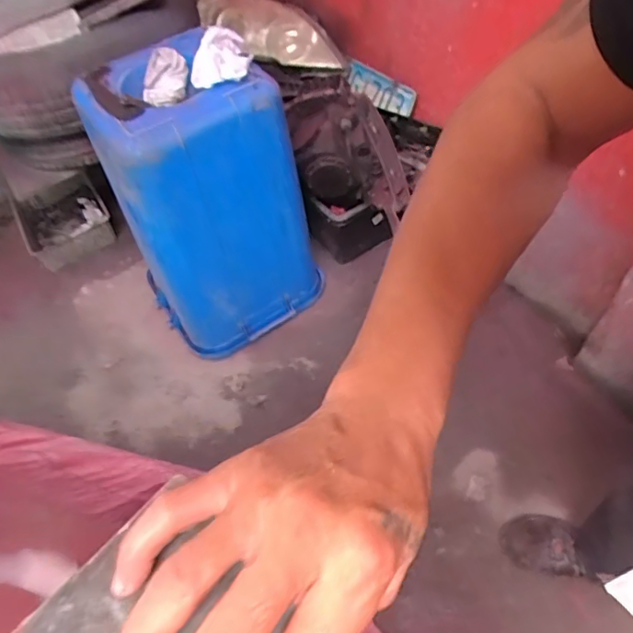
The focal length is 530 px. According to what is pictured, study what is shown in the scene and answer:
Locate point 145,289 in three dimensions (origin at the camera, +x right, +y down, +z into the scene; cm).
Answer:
(-48.1, -7.7, 150.4)

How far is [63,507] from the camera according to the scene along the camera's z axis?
0.433 m

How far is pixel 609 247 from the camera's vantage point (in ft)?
3.488

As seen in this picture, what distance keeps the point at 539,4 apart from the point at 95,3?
1.118m

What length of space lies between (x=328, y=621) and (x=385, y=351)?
0.127 m

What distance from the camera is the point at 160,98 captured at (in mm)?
1118

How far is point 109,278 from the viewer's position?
1636mm

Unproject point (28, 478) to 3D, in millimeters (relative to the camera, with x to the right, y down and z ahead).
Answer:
(-254, 144, 472)

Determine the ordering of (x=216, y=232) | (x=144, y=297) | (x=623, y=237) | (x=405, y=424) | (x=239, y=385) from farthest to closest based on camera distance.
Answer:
1. (x=144, y=297)
2. (x=239, y=385)
3. (x=216, y=232)
4. (x=623, y=237)
5. (x=405, y=424)

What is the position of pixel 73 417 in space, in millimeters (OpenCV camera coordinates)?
(-604, 250, 1323)

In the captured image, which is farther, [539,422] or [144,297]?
[144,297]

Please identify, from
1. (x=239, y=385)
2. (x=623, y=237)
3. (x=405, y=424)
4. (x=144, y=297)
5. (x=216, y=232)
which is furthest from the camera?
(x=144, y=297)

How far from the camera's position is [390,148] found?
1.298 meters

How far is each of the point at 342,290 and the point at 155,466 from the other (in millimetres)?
925

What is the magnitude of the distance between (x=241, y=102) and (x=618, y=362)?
3.138 ft

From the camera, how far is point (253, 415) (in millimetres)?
1248

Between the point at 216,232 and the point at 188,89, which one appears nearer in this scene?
the point at 188,89

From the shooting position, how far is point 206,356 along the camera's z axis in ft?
4.521

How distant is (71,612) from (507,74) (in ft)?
1.160

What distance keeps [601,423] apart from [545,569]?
1.172 ft

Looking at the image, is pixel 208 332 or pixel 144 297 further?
pixel 144 297

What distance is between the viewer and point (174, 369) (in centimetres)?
139.6

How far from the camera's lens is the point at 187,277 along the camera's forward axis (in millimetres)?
1225
